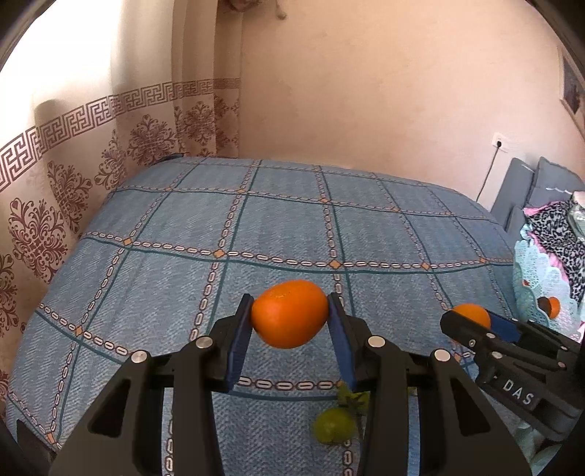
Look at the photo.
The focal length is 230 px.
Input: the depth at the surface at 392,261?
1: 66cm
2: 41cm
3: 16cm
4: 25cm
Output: 4
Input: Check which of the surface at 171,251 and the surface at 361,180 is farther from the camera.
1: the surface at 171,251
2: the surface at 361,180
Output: 2
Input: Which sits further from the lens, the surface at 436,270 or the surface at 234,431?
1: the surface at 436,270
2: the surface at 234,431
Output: 1
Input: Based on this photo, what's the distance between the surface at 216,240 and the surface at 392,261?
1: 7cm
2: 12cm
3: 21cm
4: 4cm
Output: 3
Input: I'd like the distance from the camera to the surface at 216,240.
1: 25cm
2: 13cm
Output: 1
